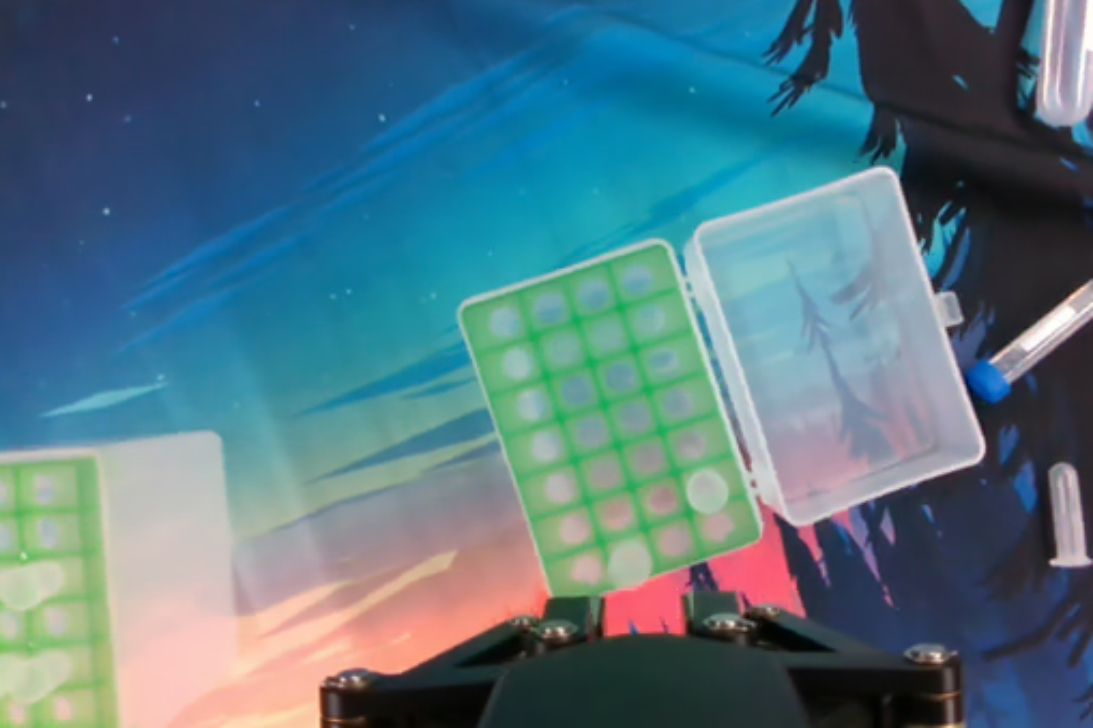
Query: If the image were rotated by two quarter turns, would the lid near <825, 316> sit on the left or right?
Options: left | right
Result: left
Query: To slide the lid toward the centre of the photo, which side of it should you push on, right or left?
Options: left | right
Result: right
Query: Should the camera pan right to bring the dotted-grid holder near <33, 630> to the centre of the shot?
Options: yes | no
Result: no
